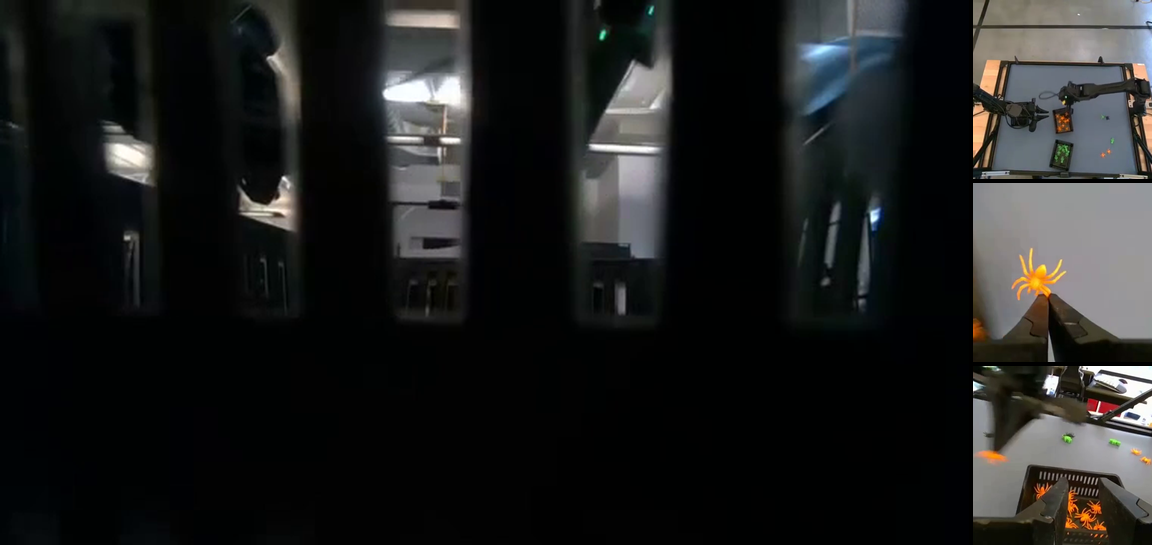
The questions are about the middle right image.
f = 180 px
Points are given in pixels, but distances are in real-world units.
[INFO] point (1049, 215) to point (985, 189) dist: 7.9 cm
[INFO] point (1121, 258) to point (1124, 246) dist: 1.7 cm
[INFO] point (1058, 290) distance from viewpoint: 20.5 cm
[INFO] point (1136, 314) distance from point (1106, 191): 15.7 cm
